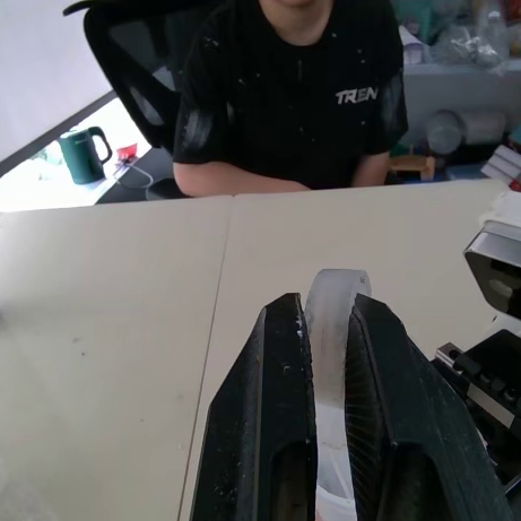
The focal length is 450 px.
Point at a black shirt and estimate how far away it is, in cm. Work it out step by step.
Position in the image: (293, 90)
Edges: (182, 94), (402, 94)
Size in the image = 402 - 182 = 220 px
Physical size ≈ 41.9 cm
Depth = focal length * physical size / size in the image = 450 * 41.9 / 220 = 85.7 cm
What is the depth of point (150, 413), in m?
0.35
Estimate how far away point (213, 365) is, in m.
0.38
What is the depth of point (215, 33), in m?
0.77
